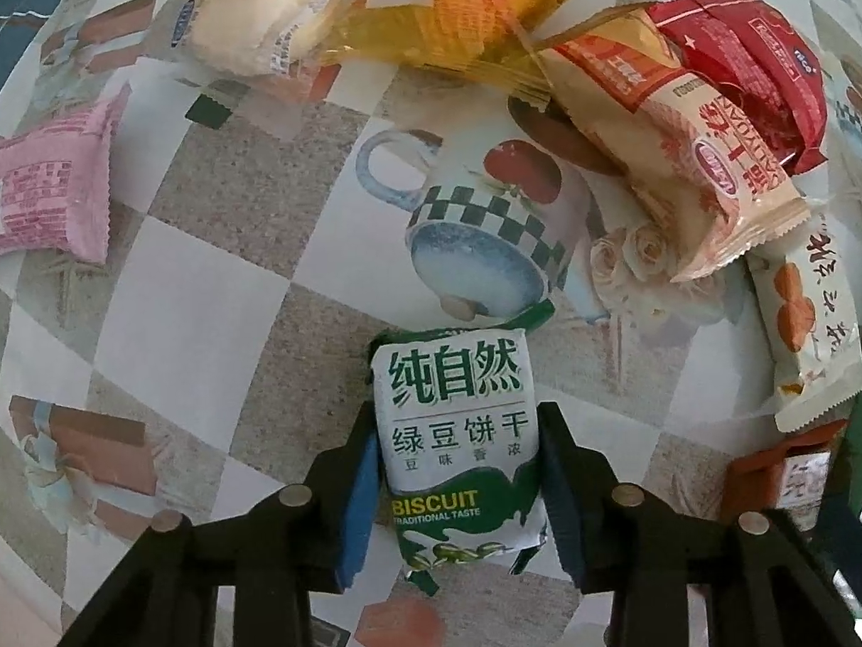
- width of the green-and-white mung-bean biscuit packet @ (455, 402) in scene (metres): 0.04
